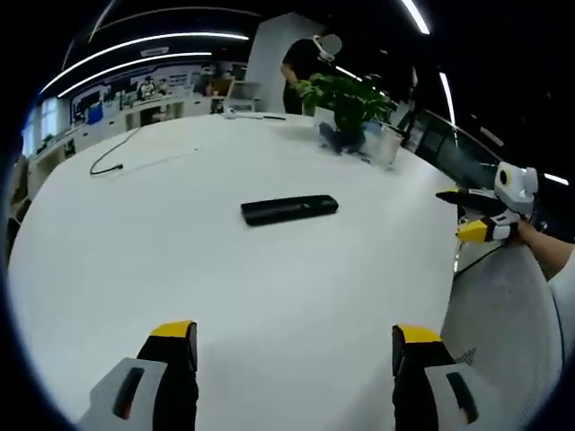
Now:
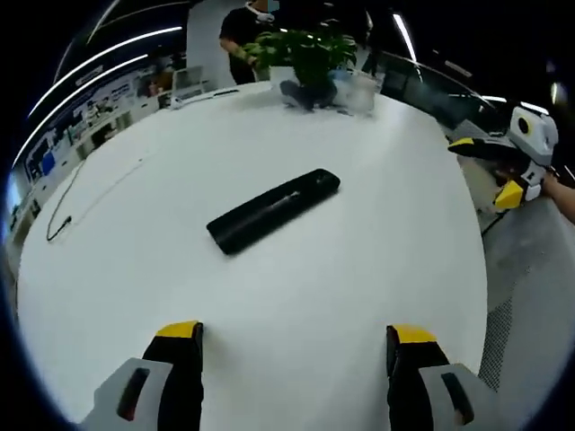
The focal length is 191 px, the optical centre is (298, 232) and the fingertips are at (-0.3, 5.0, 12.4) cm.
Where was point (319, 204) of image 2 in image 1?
[320, 216]
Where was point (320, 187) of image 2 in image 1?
[323, 206]
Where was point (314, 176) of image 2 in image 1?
[322, 198]
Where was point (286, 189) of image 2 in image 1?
[300, 200]
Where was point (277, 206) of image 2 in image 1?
[290, 208]
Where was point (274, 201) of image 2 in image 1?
[290, 204]
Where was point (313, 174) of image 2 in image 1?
[321, 197]
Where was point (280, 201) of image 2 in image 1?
[294, 206]
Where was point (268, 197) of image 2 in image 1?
[286, 201]
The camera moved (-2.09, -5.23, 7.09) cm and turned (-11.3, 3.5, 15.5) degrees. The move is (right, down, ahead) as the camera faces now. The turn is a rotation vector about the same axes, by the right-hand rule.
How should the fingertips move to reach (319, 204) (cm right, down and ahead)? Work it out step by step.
In image 1: (320, 216)
Lens distortion: small
Without the rotation = (320, 216) rotated by (11.3, -3.5, -15.5) degrees = (299, 174)
Parallax in y = 174 - 204 = -30 px
Pixels from centre = 174 - 232 = -58 px
Depth = (focal length * move down - pixels from centre * move ahead) / parallax = (191 * (-5.23) - (-58) * 7.09) / (-30) = (-998.93 - (-411.22)) / (-30) = -587.71 / (-30) = 19.6 cm
Right of the camera = (x - centre x) * depth / focal length = (319 - 298) * 19.6 / 191 = 2.2 cm
Down from the camera = (y - centre y) * depth / focal length = (204 - 232) * 19.6 / 191 = -2.9 cm
From the fingertips = (right, down, depth) - fingertips = (2.2, -2.9, 19.6) - (-0.3, 5.0, 12.4) = (2.5, -7.9, 7.2) cm
Is that point where the fingertips would close? no
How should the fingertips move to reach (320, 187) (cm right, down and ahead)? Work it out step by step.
In image 1: (323, 206)
Lens distortion: small
Without the rotation = (323, 206) rotated by (11.3, -3.5, -15.5) degrees = (299, 162)
Parallax in y = 162 - 187 = -25 px
Pixels from centre = 162 - 232 = -70 px
Depth = (focal length * move down - pixels from centre * move ahead) / parallax = (191 * (-5.23) - (-70) * 7.09) / (-25) = (-998.93 - (-496.3)) / (-25) = -502.63 / (-25) = 20.1 cm
Right of the camera ≈ 2.4 cm
Down from the camera ≈ -4.9 cm
From the fingertips = (right, down, depth) - fingertips = (2.4, -4.9, 20.1) - (-0.3, 5.0, 12.4) = (2.7, -9.9, 7.7) cm
Is that point where the fingertips would close? no
